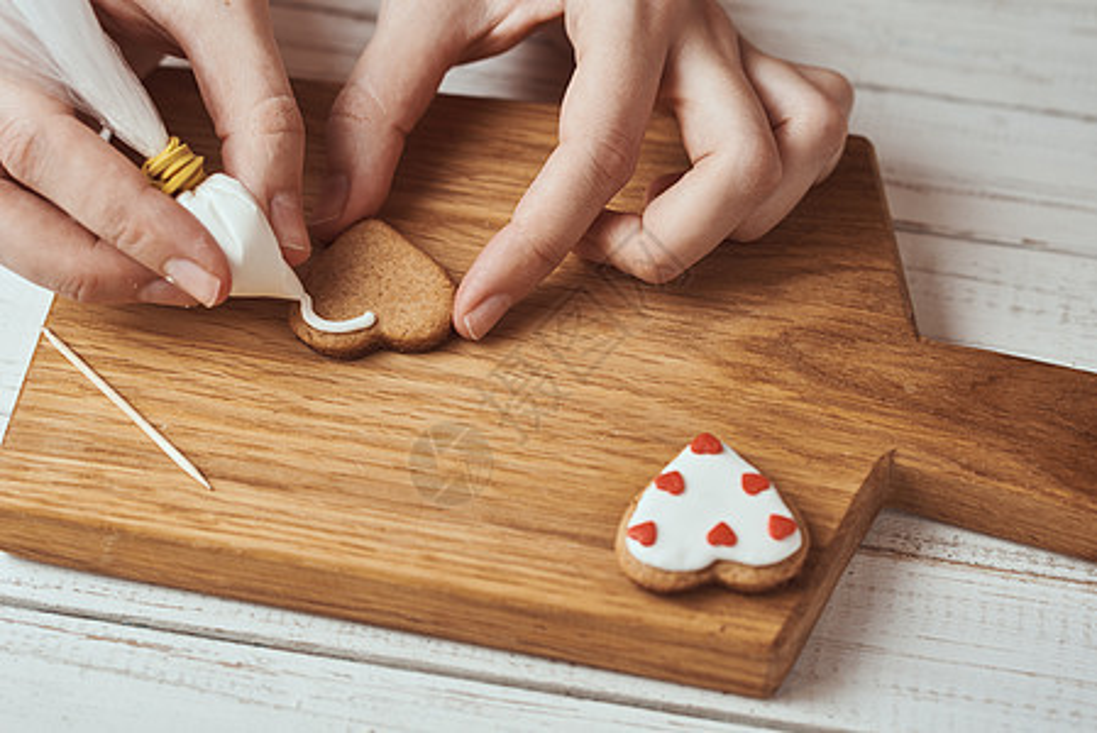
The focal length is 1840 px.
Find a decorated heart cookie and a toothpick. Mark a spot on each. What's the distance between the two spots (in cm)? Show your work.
Decorated heart cookie: at (709, 526), depth ≈ 50.2 cm
Toothpick: at (125, 409), depth ≈ 53.2 cm
Difference in the image plane ≈ 16.9 cm
Depth difference = 53.2 − 50.2 = 3.0 cm
Total distance = √(difference in the image plane² + depth difference²) = √(16.9² + 3.0²) = 17.2 cm
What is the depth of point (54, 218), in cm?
53.2
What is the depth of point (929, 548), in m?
0.541
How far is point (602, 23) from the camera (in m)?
0.570
